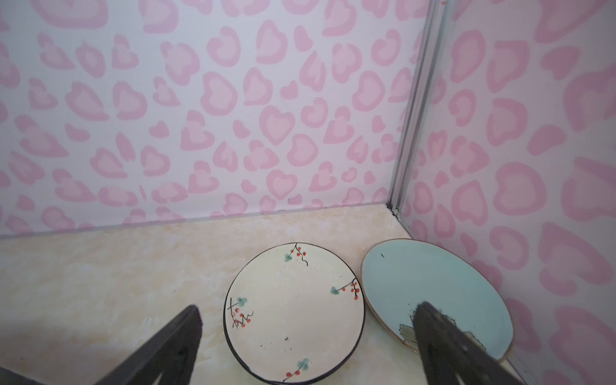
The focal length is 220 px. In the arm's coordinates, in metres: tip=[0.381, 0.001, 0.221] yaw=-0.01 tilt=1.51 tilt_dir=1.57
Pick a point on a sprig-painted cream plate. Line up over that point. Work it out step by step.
Sprig-painted cream plate: at (293, 310)
Going straight down, the gripper lands: below the picture
Offset right in the picture ≈ -0.025 m
Offset up in the picture ≈ 0.137 m
Picture right, in the arm's axes = (cos(yaw), sin(yaw)) = (cos(-0.01), sin(-0.01)) = (1.000, -0.010)
Picture up, in the arm's axes = (-sin(yaw), cos(yaw)) = (0.010, 1.000)
Move = offset right · picture right + offset up · picture up = -0.025 · (1.000, -0.010) + 0.137 · (0.010, 1.000) = (-0.024, 0.137) m
Goal = tip + move = (0.381, 0.001) + (-0.024, 0.137) = (0.357, 0.138) m
Length of the move = √((-0.024)² + 0.137²) = 0.139 m
Lined up before the move (within 0.02 m)? 0.139 ≥ 0.02, so no
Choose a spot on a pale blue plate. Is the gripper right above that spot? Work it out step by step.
Pale blue plate: at (433, 283)
Going straight down, the gripper lands: below the picture
Offset right in the picture ≈ 0.203 m
Offset up in the picture ≈ 0.180 m
Picture right, in the arm's axes = (cos(yaw), sin(yaw)) = (cos(-0.01), sin(-0.01)) = (1.000, -0.010)
Picture up, in the arm's axes = (-sin(yaw), cos(yaw)) = (0.010, 1.000)
Move = offset right · picture right + offset up · picture up = 0.203 · (1.000, -0.010) + 0.180 · (0.010, 1.000) = (0.205, 0.178) m
Goal = tip + move = (0.381, 0.001) + (0.205, 0.178) = (0.586, 0.179) m
Length of the move = √(0.205² + 0.178²) = 0.271 m
Lined up (within 0.02 m)? 0.271 ≥ 0.02, so no
